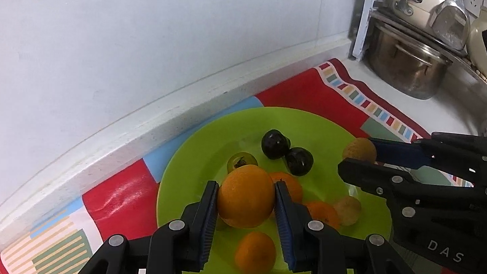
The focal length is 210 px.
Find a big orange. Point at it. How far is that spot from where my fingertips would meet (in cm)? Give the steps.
Where the fingertips would meet: pixel (246, 188), depth ≈ 13.1 cm
Big orange: pixel (245, 201), depth ≈ 9.6 cm
Forward = object depth − fingertip depth = 9.6 − 13.1 = -3.5 cm
Right of the fingertips ≈ 0.0 cm
Down from the fingertips ≈ -0.3 cm
Distance = √(forward² + right² + down²) = √((-3.5)² + 0.0² + (-0.3)²) = 3.5 cm
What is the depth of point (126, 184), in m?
0.178
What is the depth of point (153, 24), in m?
0.144
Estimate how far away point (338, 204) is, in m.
0.154
